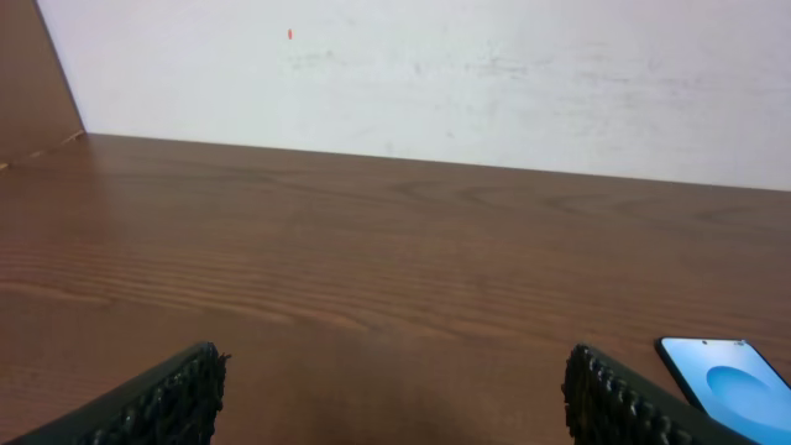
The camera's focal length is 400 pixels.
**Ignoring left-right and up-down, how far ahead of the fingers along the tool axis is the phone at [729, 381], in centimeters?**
Around 13.9 centimeters to go.

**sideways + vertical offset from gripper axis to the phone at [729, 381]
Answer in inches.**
Shift 9.5 inches to the right and 6.2 inches down.

